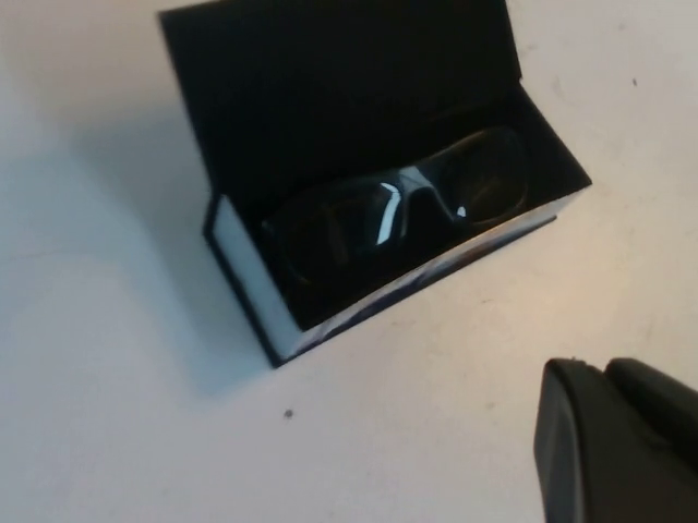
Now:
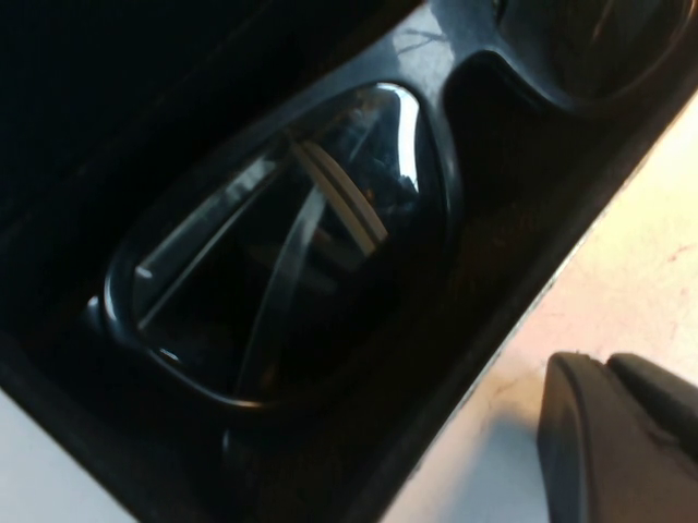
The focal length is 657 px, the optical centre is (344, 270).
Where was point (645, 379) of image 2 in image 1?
on the gripper
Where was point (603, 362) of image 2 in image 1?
on the gripper
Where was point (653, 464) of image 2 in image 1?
on the gripper
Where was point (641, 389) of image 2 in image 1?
on the gripper
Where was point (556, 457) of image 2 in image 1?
on the gripper
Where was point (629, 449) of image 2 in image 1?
on the gripper
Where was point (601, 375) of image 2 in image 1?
on the gripper
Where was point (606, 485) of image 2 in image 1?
on the gripper
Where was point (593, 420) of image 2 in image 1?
on the gripper
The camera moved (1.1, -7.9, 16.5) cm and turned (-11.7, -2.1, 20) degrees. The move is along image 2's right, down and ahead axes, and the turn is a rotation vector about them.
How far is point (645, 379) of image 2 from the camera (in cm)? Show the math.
In image 1: it moves with the camera, so can't triangulate
Estimated depth ≈ 9.7 cm
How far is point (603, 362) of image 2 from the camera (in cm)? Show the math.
In image 1: it moves with the camera, so can't triangulate
Estimated depth ≈ 10.6 cm
